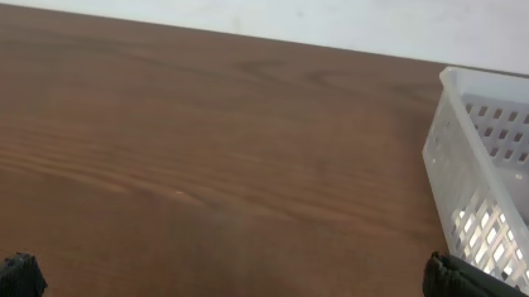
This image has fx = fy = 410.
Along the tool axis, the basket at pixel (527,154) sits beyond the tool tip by 10.6 inches.
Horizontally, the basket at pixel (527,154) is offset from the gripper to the right.
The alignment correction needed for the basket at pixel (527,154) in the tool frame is 11.2 inches to the right and 4.6 inches down.
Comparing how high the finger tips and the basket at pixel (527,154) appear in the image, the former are lower.
